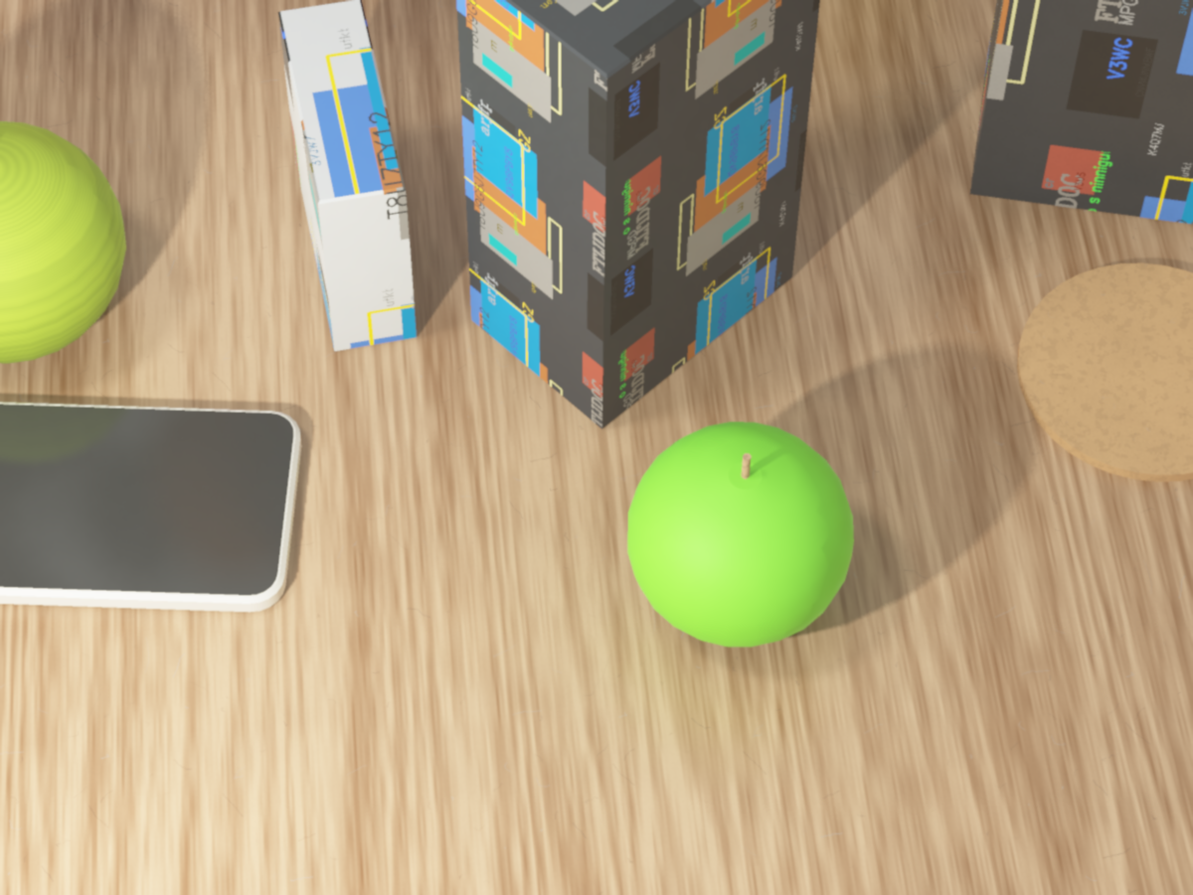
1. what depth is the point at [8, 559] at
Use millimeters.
~930 millimeters
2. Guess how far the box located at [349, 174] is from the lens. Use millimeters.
~929 millimeters
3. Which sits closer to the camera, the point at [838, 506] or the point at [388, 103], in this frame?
The point at [838, 506]
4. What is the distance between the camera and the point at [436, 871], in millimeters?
~877 millimeters
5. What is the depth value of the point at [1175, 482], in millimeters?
~960 millimeters
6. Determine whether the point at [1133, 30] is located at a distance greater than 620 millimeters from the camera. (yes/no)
Yes
